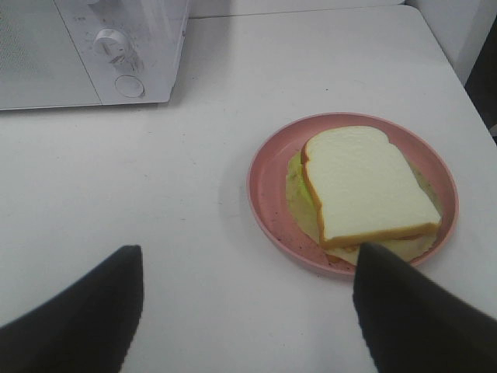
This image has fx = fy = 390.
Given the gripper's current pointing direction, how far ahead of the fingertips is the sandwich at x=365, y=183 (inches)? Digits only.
9.6
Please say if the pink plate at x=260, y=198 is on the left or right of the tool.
right
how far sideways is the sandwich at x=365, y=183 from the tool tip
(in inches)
right: 4.6
